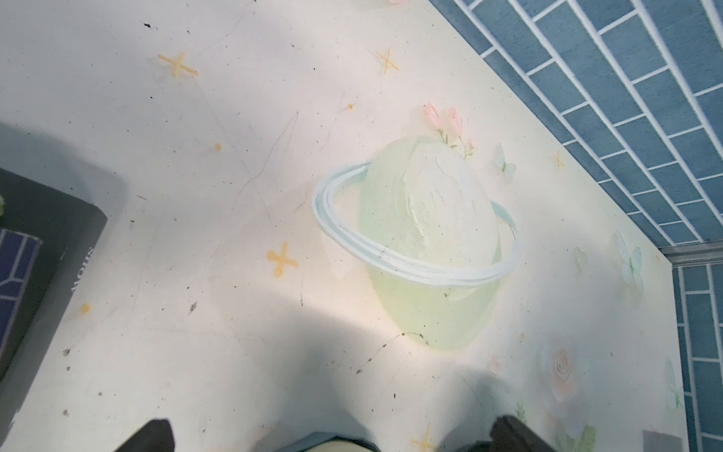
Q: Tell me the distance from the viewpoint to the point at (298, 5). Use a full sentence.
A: The photo places the point at (298, 5) at a depth of 27.8 cm.
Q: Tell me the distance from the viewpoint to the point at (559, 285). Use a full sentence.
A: The photo places the point at (559, 285) at a depth of 45.2 cm.
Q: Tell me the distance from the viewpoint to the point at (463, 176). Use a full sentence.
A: The photo places the point at (463, 176) at a depth of 37.1 cm.
